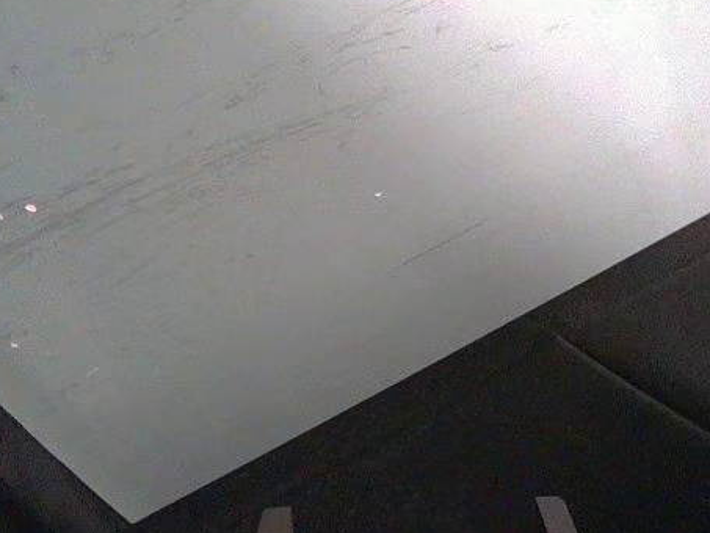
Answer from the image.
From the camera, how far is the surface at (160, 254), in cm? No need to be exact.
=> 65 cm
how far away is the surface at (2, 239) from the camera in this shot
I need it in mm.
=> 603 mm
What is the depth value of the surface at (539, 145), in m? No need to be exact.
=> 0.73 m
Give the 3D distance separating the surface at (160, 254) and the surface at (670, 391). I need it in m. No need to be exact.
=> 0.50 m
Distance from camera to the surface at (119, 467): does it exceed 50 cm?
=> yes
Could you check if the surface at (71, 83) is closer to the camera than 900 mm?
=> yes
